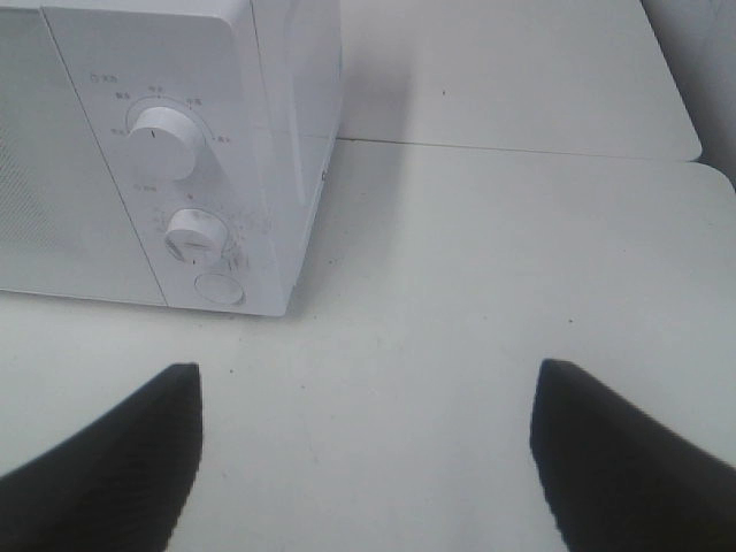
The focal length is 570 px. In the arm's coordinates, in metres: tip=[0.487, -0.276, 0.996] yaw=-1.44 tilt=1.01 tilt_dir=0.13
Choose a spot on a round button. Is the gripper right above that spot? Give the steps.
Round button: at (167, 143)
Where the gripper would land: below the image
Offset right in the image ≈ -0.101 m
Offset up in the image ≈ 0.183 m
Image right, in the arm's axes = (cos(yaw), sin(yaw)) = (cos(-1.44), sin(-1.44)) = (0.130, -0.991)
Image up, in the arm's axes = (-sin(yaw), cos(yaw)) = (0.991, 0.130)
Move = offset right × image right + offset up × image up = -0.101 × (0.130, -0.991) + 0.183 × (0.991, 0.130) = (0.168, 0.124) m
New position = tip + move = (0.487, -0.276) + (0.168, 0.124) = (0.655, -0.152) m
Length of the move = √(0.168² + 0.124²) = 0.209 m
Lined up (within 0.02 m)? 0.209 ≥ 0.02, so no
